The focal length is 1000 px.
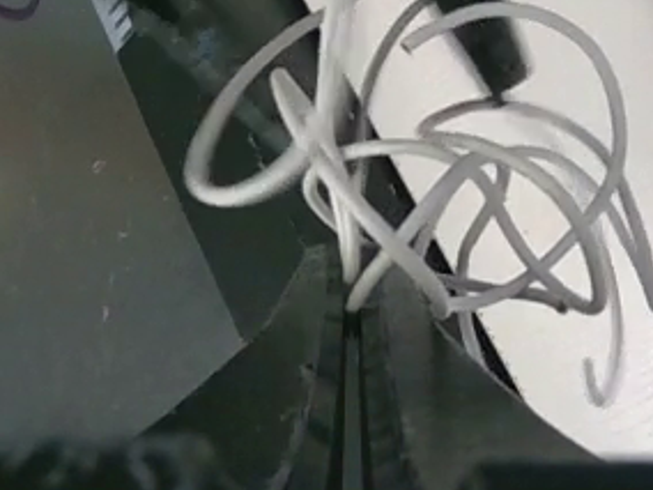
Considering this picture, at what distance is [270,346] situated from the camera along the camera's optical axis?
10.3 centimetres

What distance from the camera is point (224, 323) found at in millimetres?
557

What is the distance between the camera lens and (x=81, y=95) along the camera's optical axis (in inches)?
24.75

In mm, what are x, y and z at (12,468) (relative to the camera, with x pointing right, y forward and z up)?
(-10, 34, -7)

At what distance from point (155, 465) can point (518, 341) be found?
16.42 inches

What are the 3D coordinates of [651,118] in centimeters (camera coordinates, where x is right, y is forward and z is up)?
(13.2, 39.4, 5.1)

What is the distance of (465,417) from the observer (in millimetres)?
83

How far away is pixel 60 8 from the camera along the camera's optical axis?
2.097 feet

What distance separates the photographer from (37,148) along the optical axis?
0.66 meters

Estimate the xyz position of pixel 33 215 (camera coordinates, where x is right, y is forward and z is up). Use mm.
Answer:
(-194, 666, 21)

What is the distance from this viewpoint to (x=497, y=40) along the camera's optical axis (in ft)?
0.48

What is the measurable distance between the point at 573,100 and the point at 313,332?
33.3 centimetres

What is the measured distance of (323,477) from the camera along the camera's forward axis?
68 mm

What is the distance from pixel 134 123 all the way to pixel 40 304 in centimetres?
14.9

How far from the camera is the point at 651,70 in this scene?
15.47 inches

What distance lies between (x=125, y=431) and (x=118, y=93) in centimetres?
20.4
